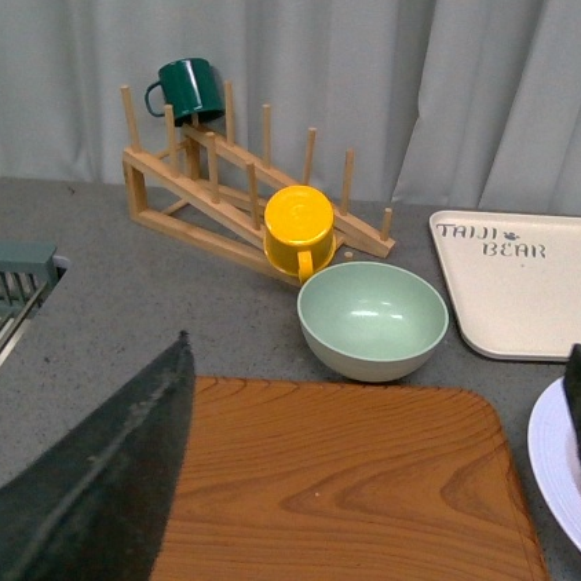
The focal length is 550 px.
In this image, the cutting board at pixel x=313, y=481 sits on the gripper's left.
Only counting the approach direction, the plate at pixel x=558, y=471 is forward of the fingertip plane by 7.4 inches.
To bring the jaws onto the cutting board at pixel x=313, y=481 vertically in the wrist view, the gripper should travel 10.8 inches down.
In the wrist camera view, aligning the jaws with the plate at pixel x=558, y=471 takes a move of 6.4 inches to the right and 10.5 inches down.
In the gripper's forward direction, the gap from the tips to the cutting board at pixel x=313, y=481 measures 7.4 inches.
